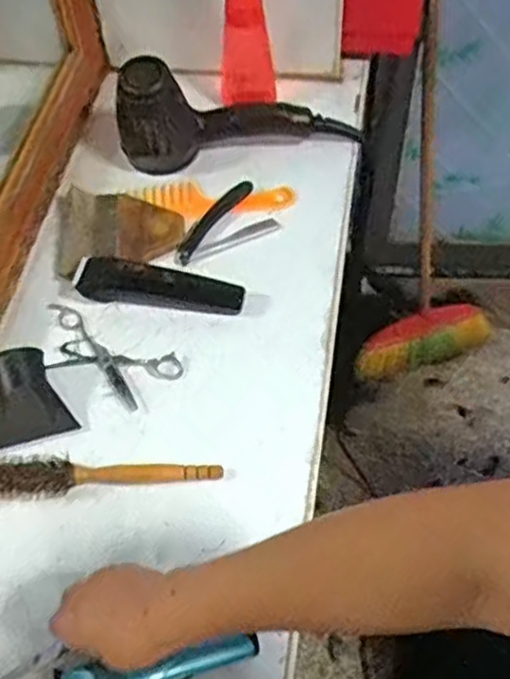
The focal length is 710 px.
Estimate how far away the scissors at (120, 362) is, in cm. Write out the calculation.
Edge pixels: (49, 309), (184, 369)
Actual size parallel to the image plane ~ 14.5 cm
Size in the image = sqrt((184 - 49)**2 + (369 - 309)**2) = 148 px
Depth = focal length * actual size / size in the image = 710 * 14.5 / 148 = 69.6 cm
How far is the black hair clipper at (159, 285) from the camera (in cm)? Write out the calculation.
Edge pixels: (76, 278), (245, 295)
Actual size parallel to the image plane ~ 17.1 cm
Size in the image = sqrt((245 - 76)**2 + (295 - 278)**2) = 170 px
Depth = focal length * actual size / size in the image = 710 * 17.1 / 170 = 71.4 cm
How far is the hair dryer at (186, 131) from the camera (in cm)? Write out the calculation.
Edge pixels: (123, 64), (361, 142)
Actual size parallel to the image plane ~ 29.1 cm
Size in the image = sqrt((361 - 123)**2 + (142 - 64)**2) = 250 px
Depth = focal length * actual size / size in the image = 710 * 29.1 / 250 = 82.6 cm
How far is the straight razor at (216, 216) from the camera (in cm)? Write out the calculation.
Edge pixels: (250, 181), (176, 260)
Actual size parallel to the image plane ~ 11.9 cm
Size in the image = sqrt((250 - 176)**2 + (260 - 181)**2) = 108 px
Depth = focal length * actual size / size in the image = 710 * 11.9 / 108 = 78.2 cm
